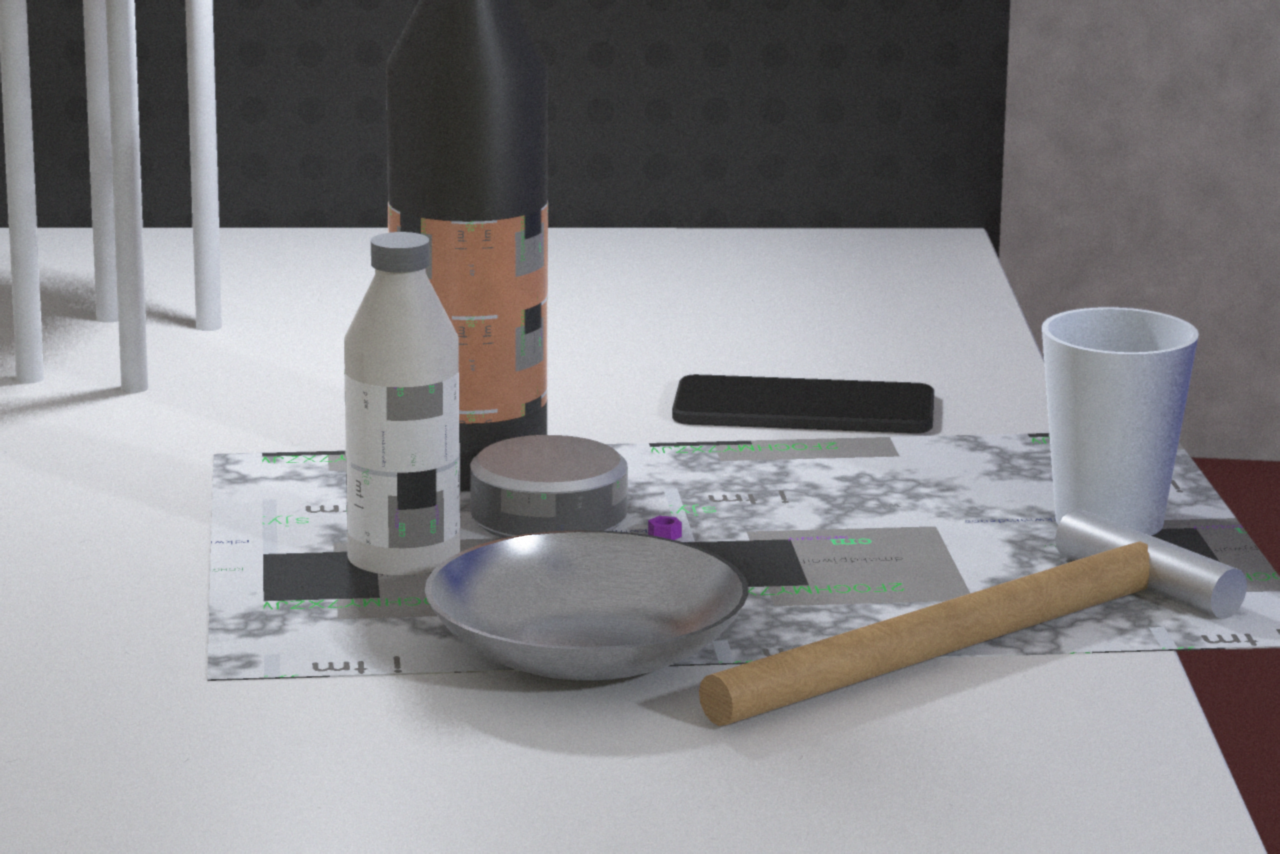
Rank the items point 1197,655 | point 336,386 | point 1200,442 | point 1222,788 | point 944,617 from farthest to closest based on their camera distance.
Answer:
point 1200,442, point 1197,655, point 336,386, point 944,617, point 1222,788

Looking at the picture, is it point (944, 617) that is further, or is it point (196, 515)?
point (196, 515)

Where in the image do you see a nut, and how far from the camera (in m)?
(665, 527), 1.905 m

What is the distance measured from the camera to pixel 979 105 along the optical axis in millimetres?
2470

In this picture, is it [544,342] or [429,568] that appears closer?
[429,568]

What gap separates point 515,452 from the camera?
1.935 metres

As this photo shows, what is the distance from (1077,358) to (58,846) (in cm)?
62.4

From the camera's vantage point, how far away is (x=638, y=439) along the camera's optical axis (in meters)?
2.067

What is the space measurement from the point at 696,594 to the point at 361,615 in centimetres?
17.0

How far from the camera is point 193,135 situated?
2216mm

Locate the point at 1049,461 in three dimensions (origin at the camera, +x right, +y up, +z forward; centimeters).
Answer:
(23.3, -2.0, 203.5)

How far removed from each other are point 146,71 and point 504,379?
1.934 feet

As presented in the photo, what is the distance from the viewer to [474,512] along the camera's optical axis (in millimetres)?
1921

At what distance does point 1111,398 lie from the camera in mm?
1880

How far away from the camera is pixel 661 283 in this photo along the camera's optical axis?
2.364 meters

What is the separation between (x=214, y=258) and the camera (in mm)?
2242

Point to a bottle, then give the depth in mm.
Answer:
[401,417], 1829 mm

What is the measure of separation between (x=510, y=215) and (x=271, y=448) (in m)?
0.220

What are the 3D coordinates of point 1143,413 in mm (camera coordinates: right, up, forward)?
(266, 7, 1884)
